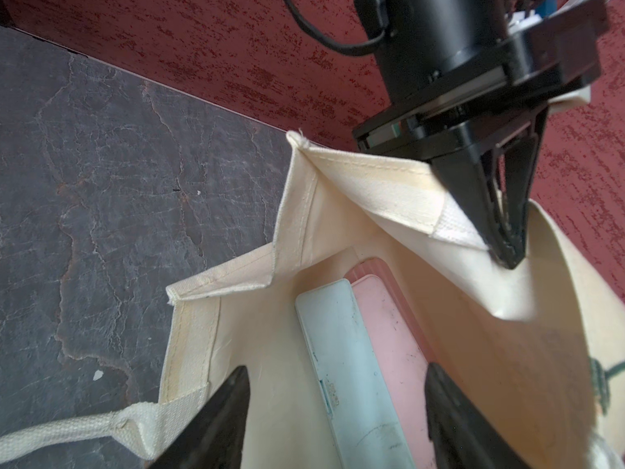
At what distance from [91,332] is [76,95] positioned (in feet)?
0.808

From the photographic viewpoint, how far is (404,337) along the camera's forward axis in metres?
0.311

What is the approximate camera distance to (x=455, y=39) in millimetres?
103

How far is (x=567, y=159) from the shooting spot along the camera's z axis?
43.4cm

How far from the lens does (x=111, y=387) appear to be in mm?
226

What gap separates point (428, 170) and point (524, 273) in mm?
79

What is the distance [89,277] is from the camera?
0.821 ft

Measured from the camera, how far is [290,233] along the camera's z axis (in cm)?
15.1

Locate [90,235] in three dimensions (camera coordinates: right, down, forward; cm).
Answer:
(-19.9, 0.1, 26.5)

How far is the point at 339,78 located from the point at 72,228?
435mm

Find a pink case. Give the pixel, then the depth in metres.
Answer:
(390, 338), 0.311 metres

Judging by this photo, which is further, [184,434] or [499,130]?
[499,130]

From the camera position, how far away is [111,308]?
0.248 metres

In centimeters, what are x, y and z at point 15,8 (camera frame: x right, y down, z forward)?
(-36.0, -25.8, 35.6)

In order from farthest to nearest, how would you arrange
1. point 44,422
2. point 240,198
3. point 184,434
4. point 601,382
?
point 240,198, point 44,422, point 601,382, point 184,434

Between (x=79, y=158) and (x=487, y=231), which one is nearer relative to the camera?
(x=487, y=231)

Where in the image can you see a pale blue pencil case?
[353,394]

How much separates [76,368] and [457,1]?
1.033 feet

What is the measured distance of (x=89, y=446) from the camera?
207 millimetres
